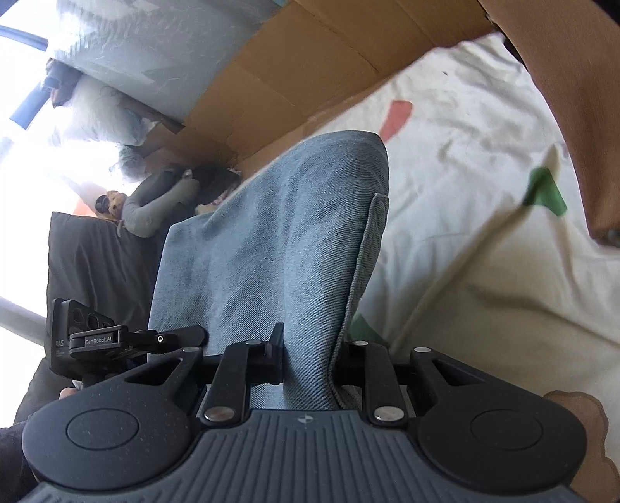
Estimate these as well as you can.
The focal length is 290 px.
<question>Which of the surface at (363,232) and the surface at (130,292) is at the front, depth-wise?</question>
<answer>the surface at (363,232)</answer>
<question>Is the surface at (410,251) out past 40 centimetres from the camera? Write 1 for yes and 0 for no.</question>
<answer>0</answer>
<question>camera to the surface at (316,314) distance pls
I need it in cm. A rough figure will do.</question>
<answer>roughly 11 centimetres</answer>
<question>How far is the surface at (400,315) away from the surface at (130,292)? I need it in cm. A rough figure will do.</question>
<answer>roughly 81 centimetres</answer>
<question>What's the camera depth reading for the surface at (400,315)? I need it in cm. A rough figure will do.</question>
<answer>roughly 24 centimetres</answer>
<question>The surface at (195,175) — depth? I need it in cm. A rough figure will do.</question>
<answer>roughly 82 centimetres</answer>
